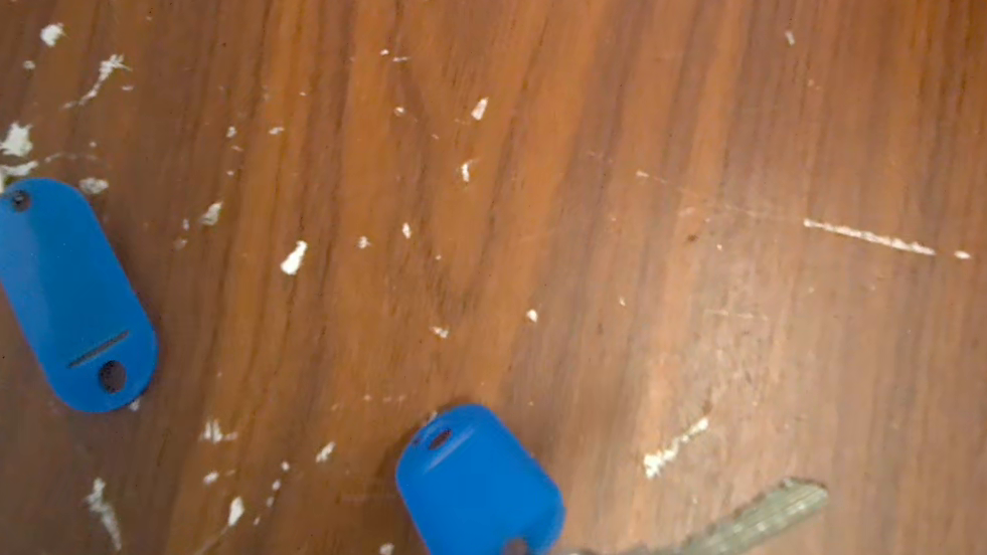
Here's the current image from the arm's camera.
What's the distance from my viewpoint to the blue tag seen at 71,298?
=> 13.9 centimetres
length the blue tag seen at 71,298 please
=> 5.0 centimetres
